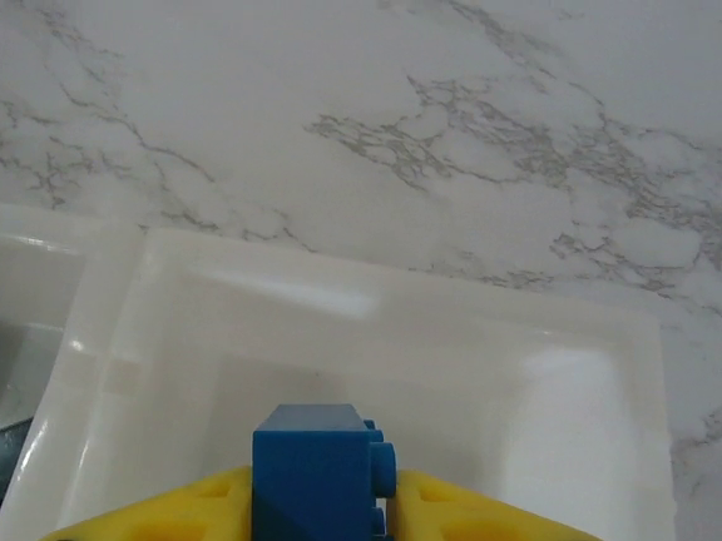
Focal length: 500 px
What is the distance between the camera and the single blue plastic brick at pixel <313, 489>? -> roughly 7.9 cm
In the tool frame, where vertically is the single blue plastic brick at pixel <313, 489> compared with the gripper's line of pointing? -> up: 1.2 cm
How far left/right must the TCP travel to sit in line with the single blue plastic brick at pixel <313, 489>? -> left: 0.2 cm
